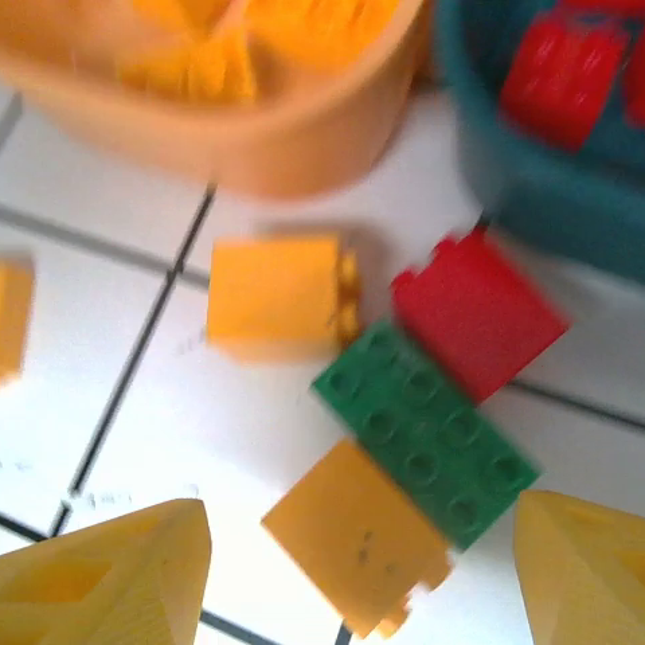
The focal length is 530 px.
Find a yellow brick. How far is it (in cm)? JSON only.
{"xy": [364, 544], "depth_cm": 13.3}
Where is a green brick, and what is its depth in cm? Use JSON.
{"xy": [415, 422], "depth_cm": 15.0}
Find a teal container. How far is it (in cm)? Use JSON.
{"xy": [612, 207], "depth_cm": 11.5}
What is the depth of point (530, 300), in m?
0.144
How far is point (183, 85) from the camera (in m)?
0.186
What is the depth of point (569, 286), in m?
0.176
